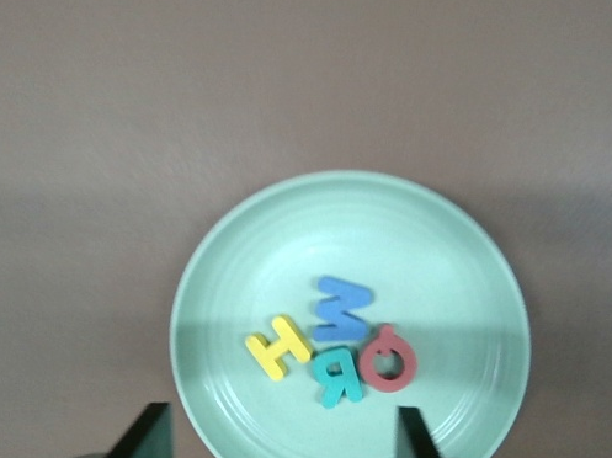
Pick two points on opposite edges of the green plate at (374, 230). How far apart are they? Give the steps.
True size: about 19.9 cm
Edges: (197, 430), (498, 251)
Size in the image = sqrt((498 - 197)^2 + (430 - 251)^2) = 350 px
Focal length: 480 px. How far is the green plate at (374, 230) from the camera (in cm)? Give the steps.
Distance = focal length * true size / size in the image = 480 * 19.9 / 350 = 27.3 cm
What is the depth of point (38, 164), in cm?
30.0
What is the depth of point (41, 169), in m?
0.301
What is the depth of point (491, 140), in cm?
26.9
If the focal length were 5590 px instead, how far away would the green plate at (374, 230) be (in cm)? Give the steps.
Distance = focal length * true size / size in the image = 5590 * 19.9 / 350 = 317.8 cm
